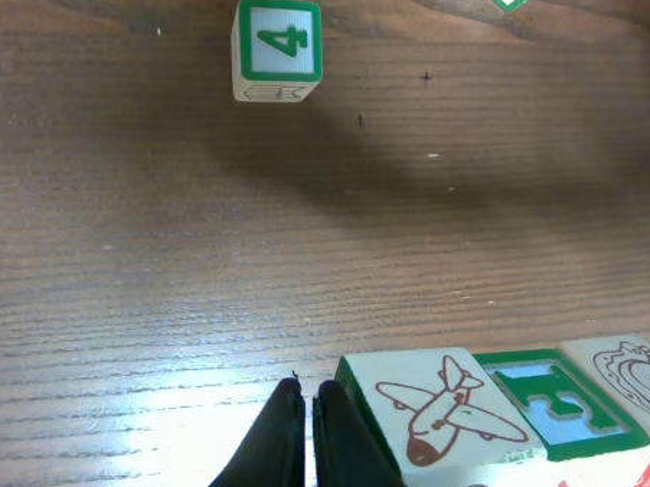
Q: What depth does the camera see the spot at pixel (195, 456) at, in cm?
A: 19.2
Q: Give me the direct distance from the spot at pixel (118, 49) to the spot at pixel (363, 396). I need it in cm.
A: 16.1
Q: How far away does the spot at pixel (363, 396) sit from the point where this was shot, in cm?
A: 9.4
Q: Which would the camera see as farther away: the spot at pixel (647, 69) or the spot at pixel (118, 49)?
A: spot at pixel (647, 69)
